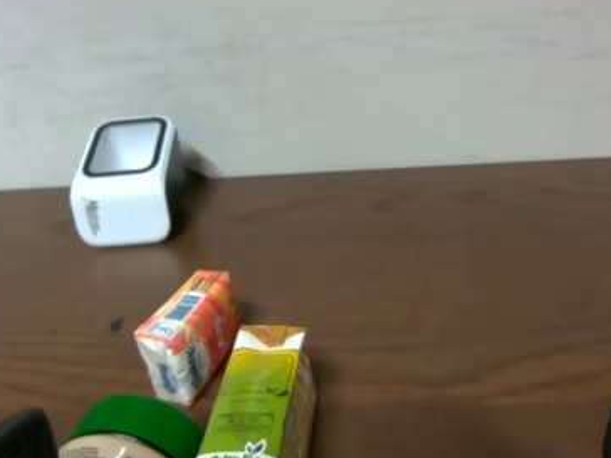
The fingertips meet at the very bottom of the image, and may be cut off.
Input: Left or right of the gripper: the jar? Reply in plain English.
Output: I'm going with left.
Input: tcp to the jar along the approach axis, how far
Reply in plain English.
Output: It's 9.8 cm.
